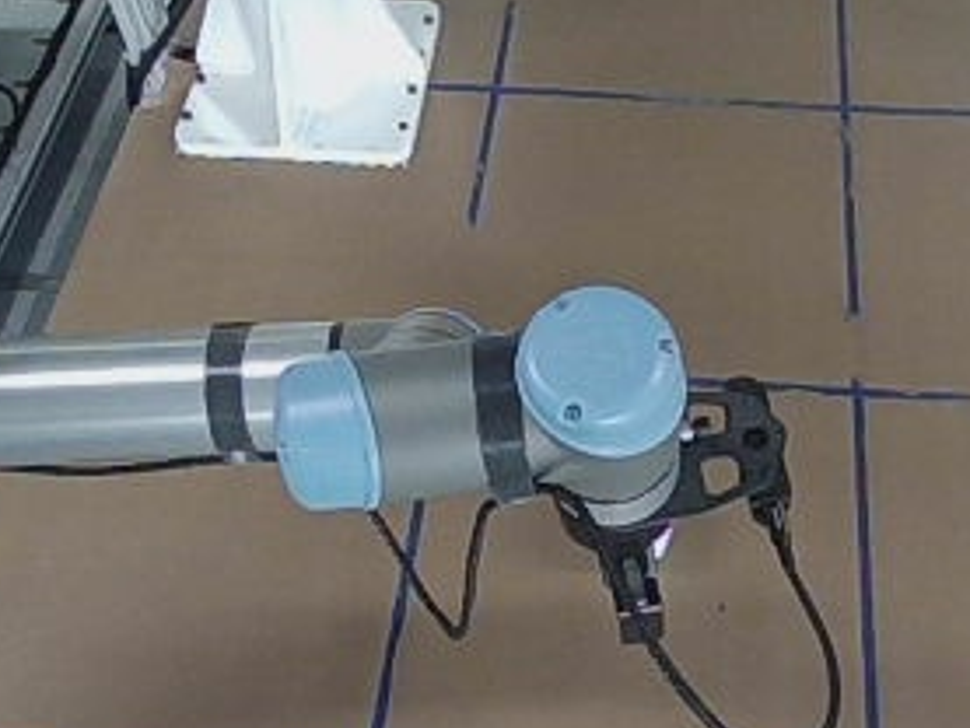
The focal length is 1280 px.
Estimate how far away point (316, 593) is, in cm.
111.5
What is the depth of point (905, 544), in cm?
114.5
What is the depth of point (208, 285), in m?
1.316
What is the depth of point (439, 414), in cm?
60.0
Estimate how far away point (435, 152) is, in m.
1.423
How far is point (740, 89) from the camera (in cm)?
148.9
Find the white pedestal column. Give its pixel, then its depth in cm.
(295, 54), 137.1 cm
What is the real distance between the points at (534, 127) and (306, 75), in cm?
25.4
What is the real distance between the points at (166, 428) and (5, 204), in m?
1.911
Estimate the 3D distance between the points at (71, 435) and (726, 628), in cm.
57.1
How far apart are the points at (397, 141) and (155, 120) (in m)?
0.281
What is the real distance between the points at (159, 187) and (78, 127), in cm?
141.2
